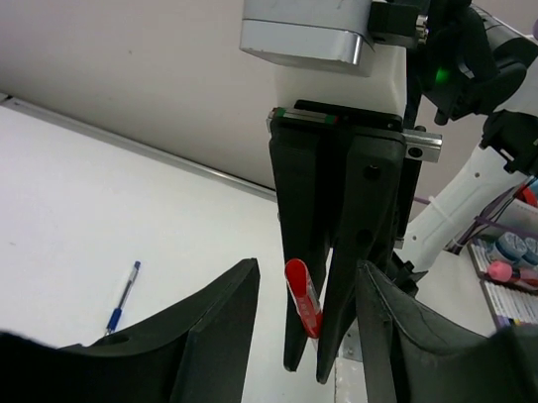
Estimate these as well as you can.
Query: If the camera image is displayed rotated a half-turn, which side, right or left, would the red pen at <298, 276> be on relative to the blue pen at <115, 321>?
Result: left
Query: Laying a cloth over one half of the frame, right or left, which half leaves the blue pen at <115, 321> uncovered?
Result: right
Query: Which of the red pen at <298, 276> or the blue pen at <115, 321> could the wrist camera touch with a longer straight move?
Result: the blue pen
